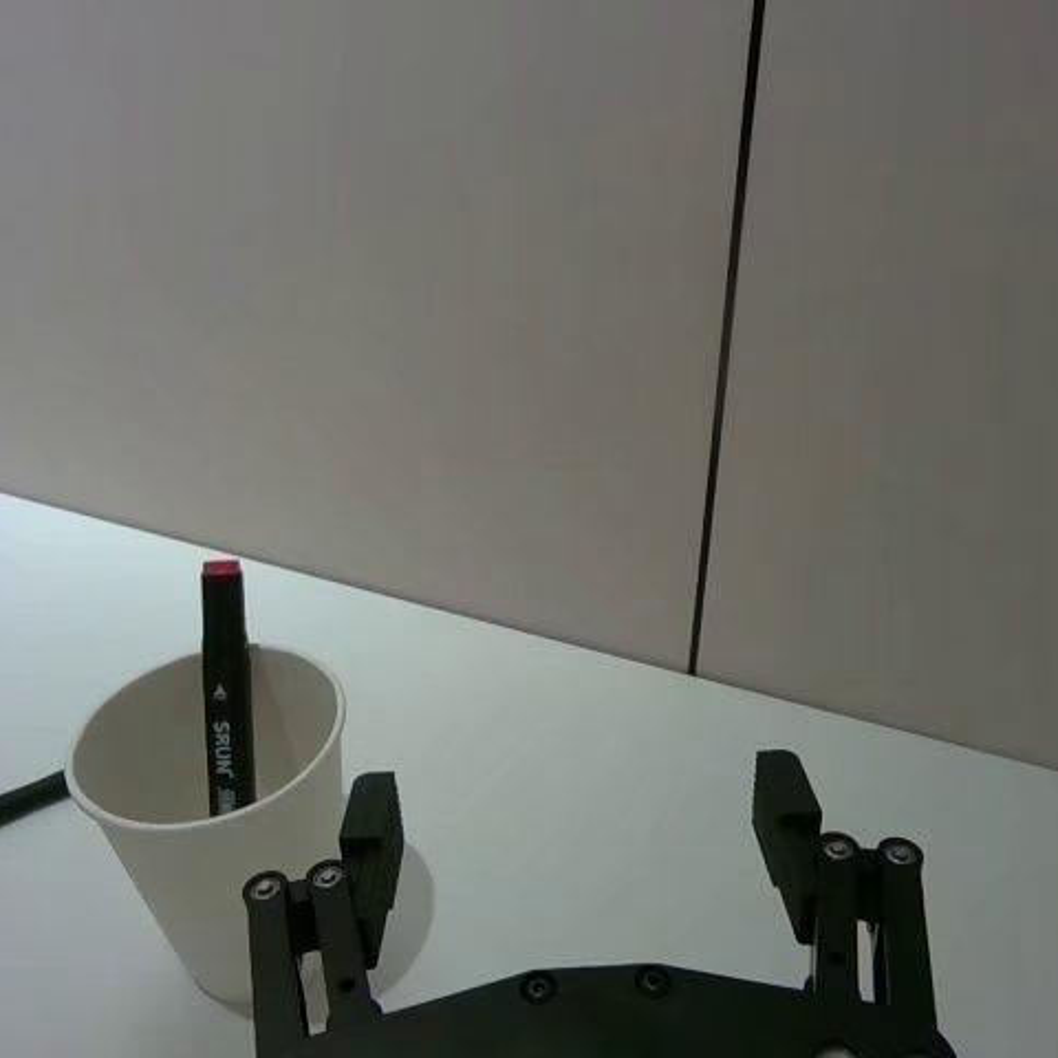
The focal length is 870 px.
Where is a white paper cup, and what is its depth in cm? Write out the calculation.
Location: (137, 754)
Edge pixels: (133, 879), (339, 743)
Apparent size = sqrt((339 - 133)^2 + (879 - 743)^2) = 247 px
True size: about 8.5 cm
Depth = focal length * true size / apparent size = 870 * 8.5 / 247 = 29.9 cm
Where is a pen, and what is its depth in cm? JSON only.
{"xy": [221, 578], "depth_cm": 30.8}
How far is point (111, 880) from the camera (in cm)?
39.0
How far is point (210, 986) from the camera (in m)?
0.33
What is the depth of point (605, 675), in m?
0.47
